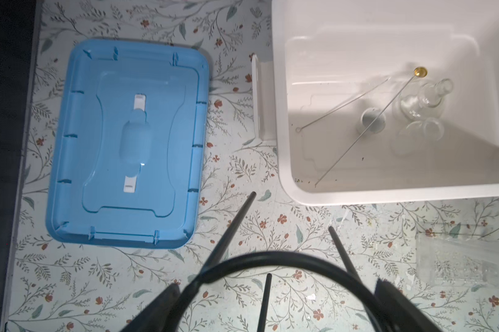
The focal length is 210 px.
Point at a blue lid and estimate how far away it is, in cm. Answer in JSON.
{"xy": [124, 196], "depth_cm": 36.1}
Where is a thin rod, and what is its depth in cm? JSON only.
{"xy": [352, 144], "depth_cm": 38.6}
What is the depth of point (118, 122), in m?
0.371
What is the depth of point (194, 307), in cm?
7.7
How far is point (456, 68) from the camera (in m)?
0.332
